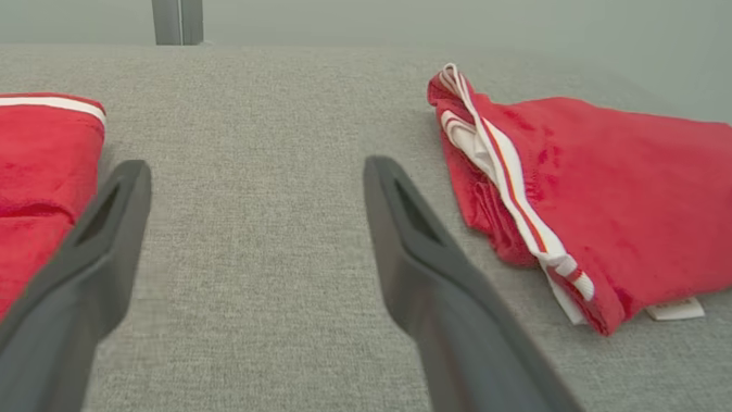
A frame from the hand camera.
> How far is pixel (505, 171) from where the picture was taken?
29 cm.
> Please report the distance between the lens and pixel (379, 136).
35 cm.
> what's the real distance pixel (302, 62) to pixel (259, 338)
25 cm.
> Distance from pixel (726, 307) to pixel (379, 136)?
19 cm.
> I need the actual distance from pixel (62, 301) to pixel (167, 111), not the on-screen one.
28 cm.
